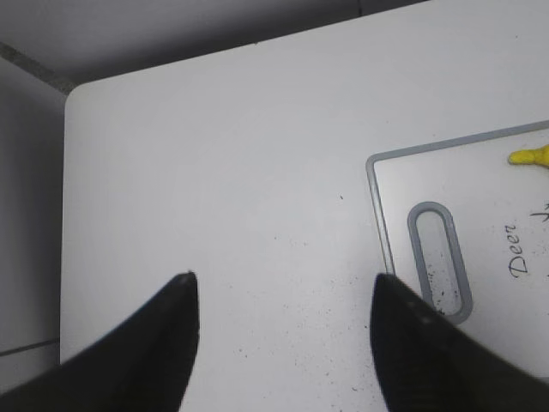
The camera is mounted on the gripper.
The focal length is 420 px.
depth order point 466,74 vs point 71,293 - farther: Point 71,293
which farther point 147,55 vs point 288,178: Point 147,55
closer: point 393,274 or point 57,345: Point 393,274
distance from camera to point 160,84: 51 centimeters
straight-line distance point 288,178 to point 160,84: 20 centimeters
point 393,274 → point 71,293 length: 36 centimeters
